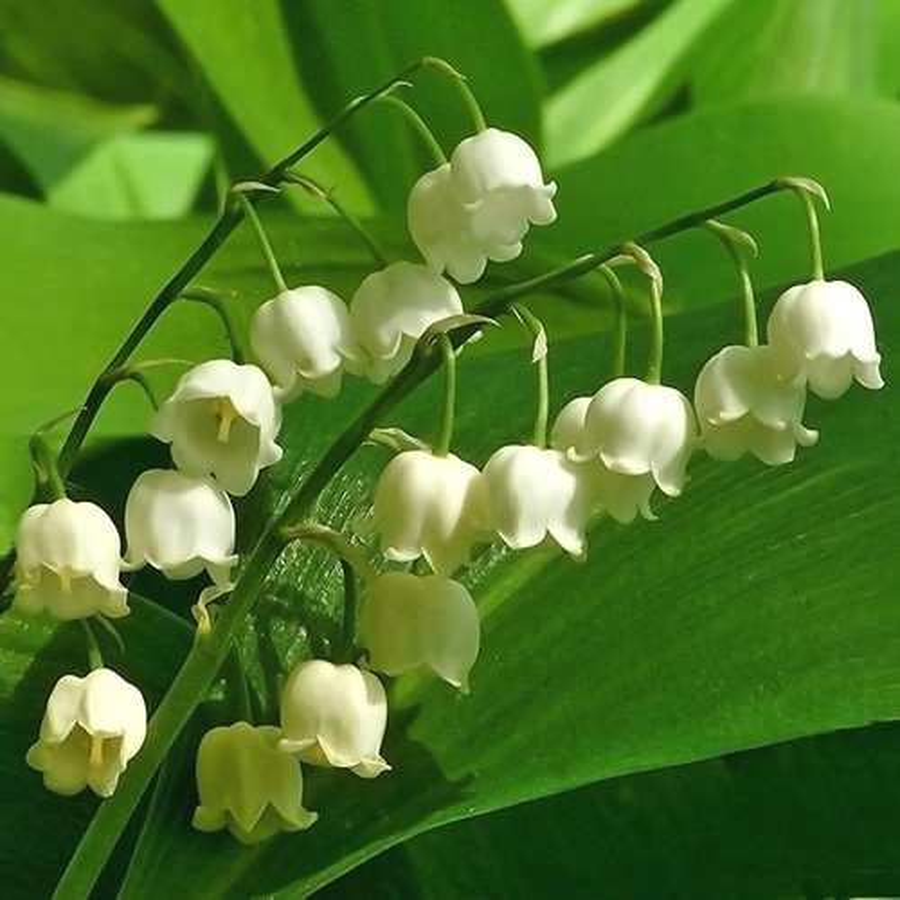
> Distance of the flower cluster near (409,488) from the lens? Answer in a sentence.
The distance between the lens and the flower cluster near (409,488) is 14.9 centimetres.
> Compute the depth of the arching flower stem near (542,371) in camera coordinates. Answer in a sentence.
The arching flower stem near (542,371) has a depth from the camera of 15.0 centimetres.
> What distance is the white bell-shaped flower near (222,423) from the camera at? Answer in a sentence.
The white bell-shaped flower near (222,423) has a depth from the camera of 15.1 centimetres.
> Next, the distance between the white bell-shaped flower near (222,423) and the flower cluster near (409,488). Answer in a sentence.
The distance of the white bell-shaped flower near (222,423) from the flower cluster near (409,488) is about 1.4 centimetres.
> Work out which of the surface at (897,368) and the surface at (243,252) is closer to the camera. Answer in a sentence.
Of the surface at (897,368) and the surface at (243,252), the camera is closer to the surface at (897,368).
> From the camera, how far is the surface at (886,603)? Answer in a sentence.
The distance from the camera to the surface at (886,603) is 16.6 centimetres.
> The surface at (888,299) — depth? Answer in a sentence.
The surface at (888,299) appears at a camera distance of 19.2 centimetres.
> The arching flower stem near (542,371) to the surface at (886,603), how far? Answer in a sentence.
The real-world distance between the arching flower stem near (542,371) and the surface at (886,603) is approximately 3.7 centimetres.
